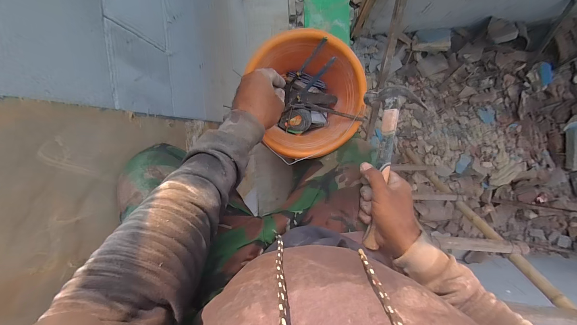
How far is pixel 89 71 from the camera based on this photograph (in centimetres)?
41.3

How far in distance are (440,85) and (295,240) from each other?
8.533ft

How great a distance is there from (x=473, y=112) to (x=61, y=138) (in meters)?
2.907

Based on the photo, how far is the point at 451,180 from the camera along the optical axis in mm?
2499

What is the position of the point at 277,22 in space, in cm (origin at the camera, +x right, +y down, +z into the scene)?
(-2.9, -36.0, 63.9)

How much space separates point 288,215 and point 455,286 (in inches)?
10.21

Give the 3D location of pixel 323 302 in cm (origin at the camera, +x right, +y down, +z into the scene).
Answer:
(3.5, 13.9, 24.6)

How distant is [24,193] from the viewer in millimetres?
293

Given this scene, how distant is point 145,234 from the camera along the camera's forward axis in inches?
10.03

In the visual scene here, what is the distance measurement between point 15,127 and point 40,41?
0.453 ft

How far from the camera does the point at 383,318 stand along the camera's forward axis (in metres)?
0.216

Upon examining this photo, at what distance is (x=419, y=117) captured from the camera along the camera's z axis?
8.054 feet

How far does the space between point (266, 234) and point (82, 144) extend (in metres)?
0.315

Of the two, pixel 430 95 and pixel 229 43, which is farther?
pixel 430 95

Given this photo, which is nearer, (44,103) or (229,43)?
(44,103)

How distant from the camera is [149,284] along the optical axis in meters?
0.244

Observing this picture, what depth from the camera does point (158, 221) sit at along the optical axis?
0.870ft

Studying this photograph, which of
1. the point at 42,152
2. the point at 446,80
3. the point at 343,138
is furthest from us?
the point at 446,80

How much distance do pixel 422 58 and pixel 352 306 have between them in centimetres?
278.7

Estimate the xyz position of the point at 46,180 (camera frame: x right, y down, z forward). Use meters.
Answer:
(-0.311, 0.023, 0.319)

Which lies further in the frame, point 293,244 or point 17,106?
point 293,244

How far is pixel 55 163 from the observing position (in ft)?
1.087

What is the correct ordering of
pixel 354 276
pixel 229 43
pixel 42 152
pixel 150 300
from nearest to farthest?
pixel 150 300, pixel 354 276, pixel 42 152, pixel 229 43
